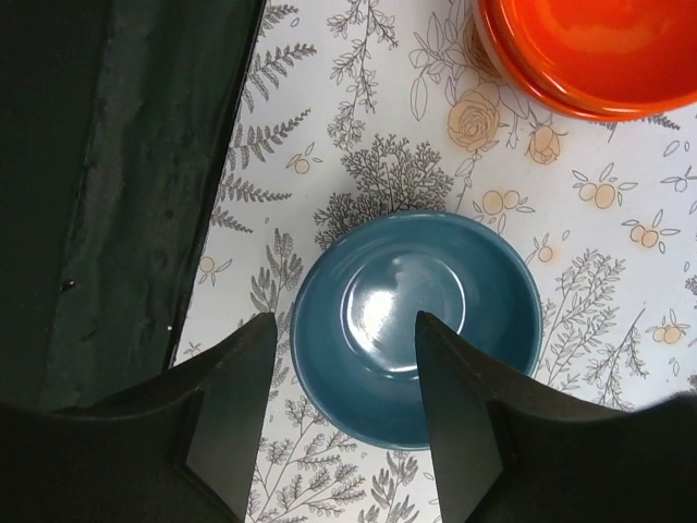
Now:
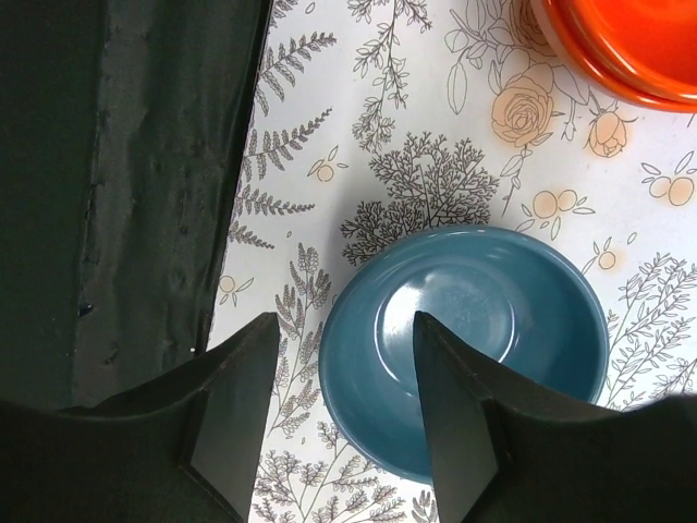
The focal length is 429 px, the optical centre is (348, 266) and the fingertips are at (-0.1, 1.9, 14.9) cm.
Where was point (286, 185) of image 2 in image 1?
[267, 176]
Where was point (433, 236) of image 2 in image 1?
[395, 218]
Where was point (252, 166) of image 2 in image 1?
[236, 156]
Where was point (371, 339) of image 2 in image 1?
[337, 319]
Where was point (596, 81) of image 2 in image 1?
[534, 98]
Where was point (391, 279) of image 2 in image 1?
[356, 263]
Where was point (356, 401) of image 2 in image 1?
[325, 377]
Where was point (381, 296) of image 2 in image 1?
[348, 279]
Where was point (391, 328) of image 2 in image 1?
[356, 308]
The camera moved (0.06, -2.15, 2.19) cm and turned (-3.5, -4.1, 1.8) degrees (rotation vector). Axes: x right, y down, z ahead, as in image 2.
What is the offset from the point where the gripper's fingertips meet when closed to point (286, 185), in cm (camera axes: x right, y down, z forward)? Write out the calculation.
Same point in image 1: (267, 176)
Lens distortion: small
Without the rotation = (267, 176) rotated by (3.5, 4.1, -1.8) degrees = (294, 152)
Shift in y = 152 - 185 = -33 px
Pixels from centre = 152 - 266 = -114 px
Depth = (focal length * move down - pixels from centre * move ahead) / shift = (429 * (-2.15) - (-114) * 2.19) / (-33) = (-922.35 - (-249.66)) / (-33) = -672.69 / (-33) = 20.4 cm
Right of the camera = (x - centre x) * depth / focal length = (286 - 348) * 20.4 / 429 = -2.9 cm
Down from the camera = (y - centre y) * depth / focal length = (185 - 266) * 20.4 / 429 = -3.9 cm
Offset = (right, down, depth) - fingertips = (-2.9, -3.9, 20.4) - (-0.1, 1.9, 14.9) = (-2.8, -5.8, 5.5) cm
Would closing now pinch that exact spot? no
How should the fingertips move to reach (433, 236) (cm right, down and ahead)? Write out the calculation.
Same point in image 1: (395, 218)
Lens distortion: small
Without the rotation = (395, 218) rotated by (3.5, 4.1, -1.8) degrees = (425, 189)
Shift in y = 189 - 236 = -47 px
Pixels from centre = 189 - 266 = -77 px
Depth = (focal length * move down - pixels from centre * move ahead) / shift = (429 * (-2.15) - (-77) * 2.19) / (-47) = (-922.35 - (-168.63)) / (-47) = -753.72 / (-47) = 16.0 cm
Right of the camera = (x - centre x) * depth / focal length = (433 - 348) * 16.0 / 429 = 3.2 cm
Down from the camera = (y - centre y) * depth / focal length = (236 - 266) * 16.0 / 429 = -1.1 cm
Offset = (right, down, depth) - fingertips = (3.2, -1.1, 16.0) - (-0.1, 1.9, 14.9) = (3.3, -3.0, 1.1) cm
Would closing now pinch that exact spot? no
